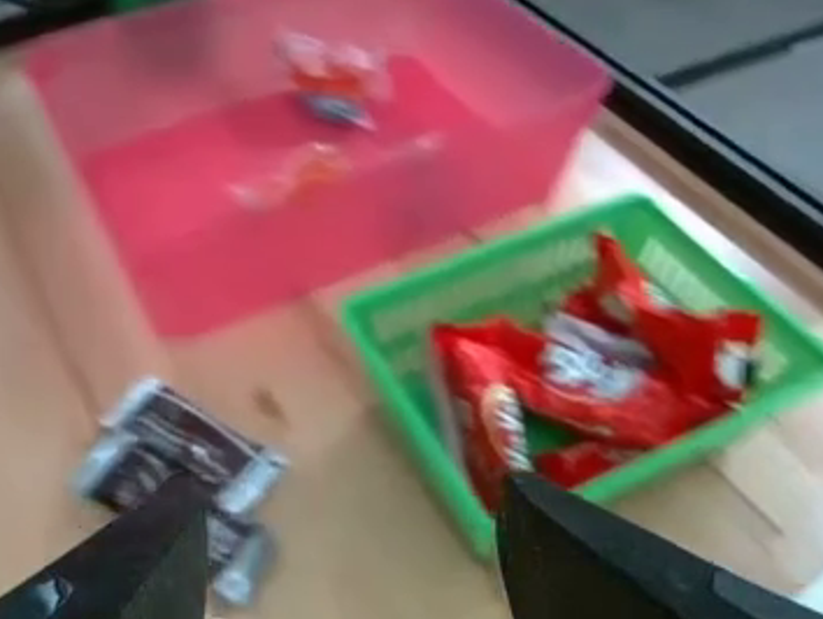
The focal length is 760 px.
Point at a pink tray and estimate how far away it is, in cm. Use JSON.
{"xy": [182, 122], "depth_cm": 46.6}
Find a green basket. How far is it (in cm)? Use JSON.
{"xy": [519, 271], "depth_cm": 32.1}
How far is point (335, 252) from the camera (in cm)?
36.1
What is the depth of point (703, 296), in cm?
30.8
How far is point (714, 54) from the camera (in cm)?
193.6
